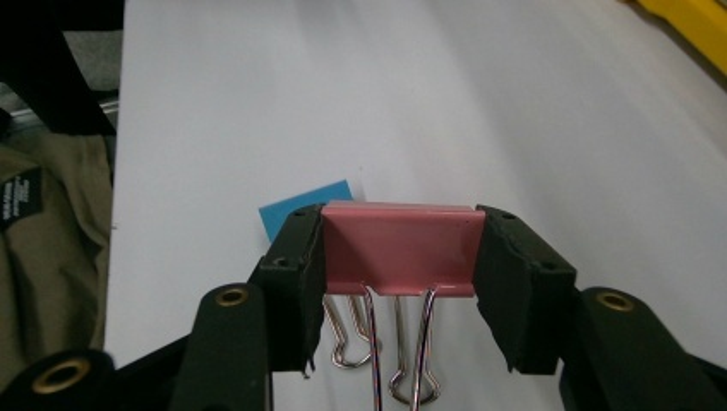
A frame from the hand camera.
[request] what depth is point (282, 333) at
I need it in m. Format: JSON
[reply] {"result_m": 0.069}
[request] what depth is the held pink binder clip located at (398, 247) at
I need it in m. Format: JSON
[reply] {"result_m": 0.081}
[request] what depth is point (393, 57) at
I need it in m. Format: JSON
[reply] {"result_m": 0.229}
